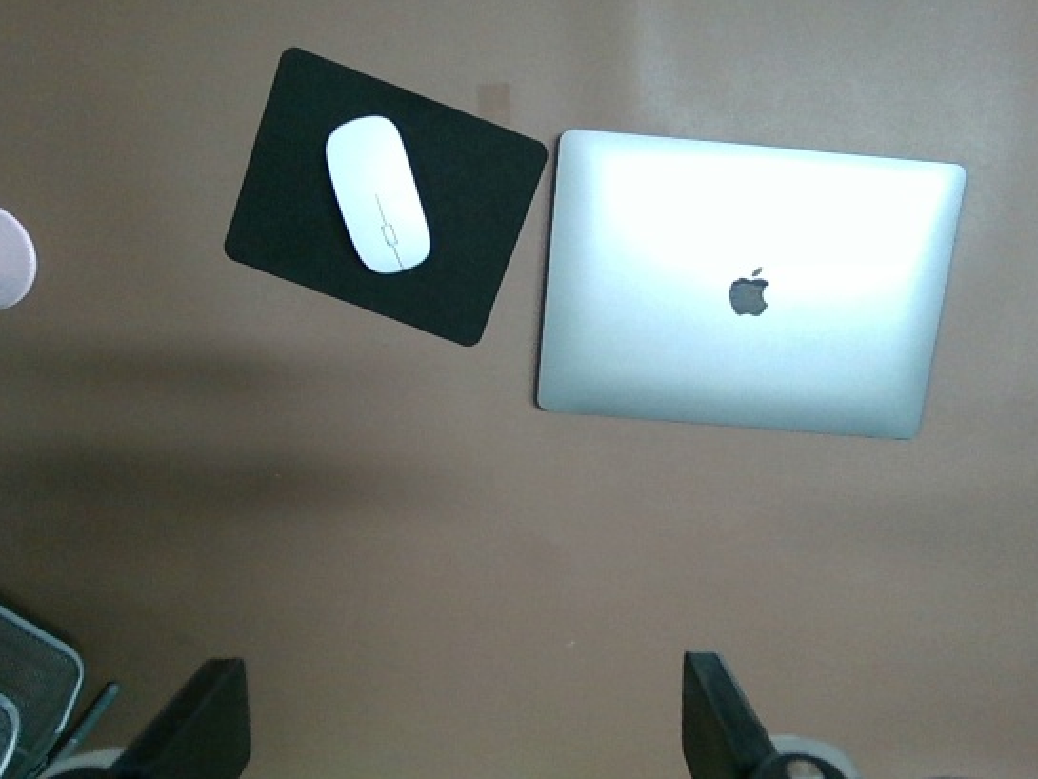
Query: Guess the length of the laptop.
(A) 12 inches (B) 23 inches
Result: A
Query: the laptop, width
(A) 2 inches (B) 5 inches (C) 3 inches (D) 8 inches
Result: D
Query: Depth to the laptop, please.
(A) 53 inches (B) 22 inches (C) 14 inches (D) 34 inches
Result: B
